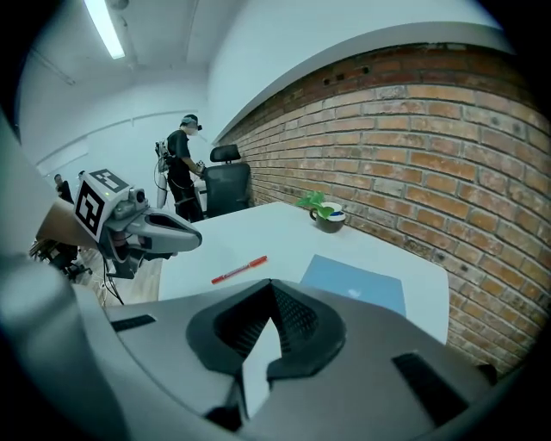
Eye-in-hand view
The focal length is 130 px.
- How far into the scene is point 302,161, counting from the camera? Report lengths in centimetres. Just the number.
= 70.6
- What's the distance to point 233,270 from the camera position? Report lengths in centimetres. Just the number.
= 29.2
- Okay, point 248,137 versus point 374,152: which one's closer to the camera?
= point 374,152
